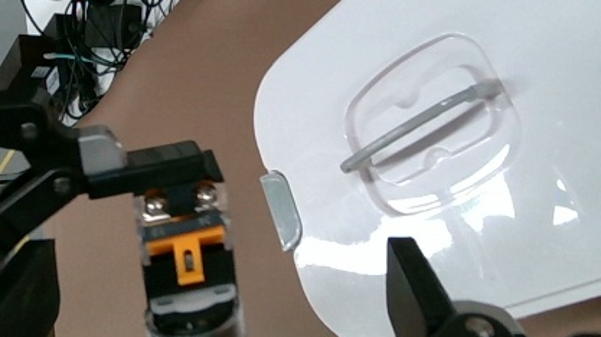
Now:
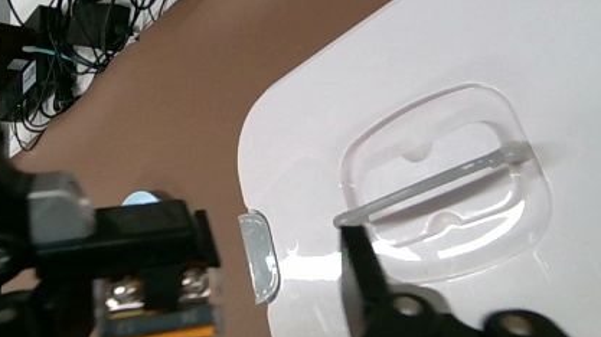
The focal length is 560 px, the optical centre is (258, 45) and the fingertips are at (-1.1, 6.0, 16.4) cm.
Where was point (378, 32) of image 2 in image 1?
out of view
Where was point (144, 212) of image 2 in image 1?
[165, 150]
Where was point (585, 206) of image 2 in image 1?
[548, 126]
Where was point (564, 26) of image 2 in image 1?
out of view
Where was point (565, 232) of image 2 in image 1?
[534, 150]
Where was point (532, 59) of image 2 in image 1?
[495, 7]
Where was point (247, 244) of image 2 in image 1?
[269, 200]
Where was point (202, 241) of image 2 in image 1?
[209, 164]
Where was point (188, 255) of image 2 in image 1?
[199, 176]
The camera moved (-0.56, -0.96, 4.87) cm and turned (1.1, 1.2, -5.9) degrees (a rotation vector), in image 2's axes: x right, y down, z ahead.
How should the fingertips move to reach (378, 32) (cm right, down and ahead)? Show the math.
Same point in image 1: out of view, so can't triangulate
Estimated depth: about 36.6 cm
Right of the camera = (x - centre x) * depth / focal length = (378 - 258) * 36.6 / 560 = 7.8 cm
Down from the camera = (y - centre y) * depth / focal length = (32 - 45) * 36.6 / 560 = -0.8 cm
Offset = (right, down, depth) - fingertips = (7.8, -0.8, 36.6) - (-1.1, 6.0, 16.4) = (8.9, -6.8, 20.2) cm
Would the fingertips close on that exact spot? no
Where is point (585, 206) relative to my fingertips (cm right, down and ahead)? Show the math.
Same point in image 1: (548, 126)
Lens distortion: small
With the camera's turn undone = (548, 126) rotated by (-1.1, -1.2, 5.9) degrees = (524, 165)
Parallax in x = 524 - 585 = -61 px
Pixels from centre = 524 - 258 = 266 px
Depth = (focal length * move right - pixels from centre * move ahead) / parallax = (560 * (-0.56) - 266 * 4.87) / (-61) = (-313.6 - 1295.42) / (-61) = -1609.02 / (-61) = 26.4 cm
Right of the camera: about 15.6 cm
Down from the camera: about 7.7 cm
Offset = (right, down, depth) - fingertips = (15.6, 7.7, 26.4) - (-1.1, 6.0, 16.4) = (16.7, 1.7, 10.0) cm
Would the fingertips close on that exact spot? no
